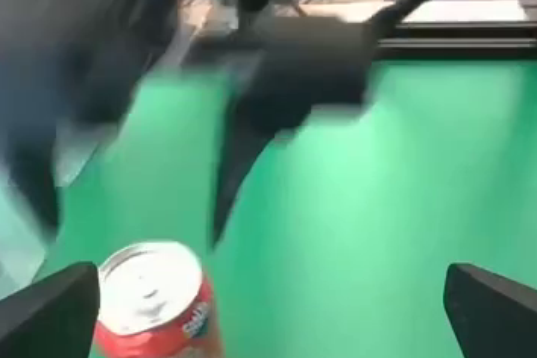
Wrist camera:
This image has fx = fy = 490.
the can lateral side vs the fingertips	Left
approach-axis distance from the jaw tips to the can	9.2 centimeters
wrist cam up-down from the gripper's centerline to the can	Down: 8.1 centimeters
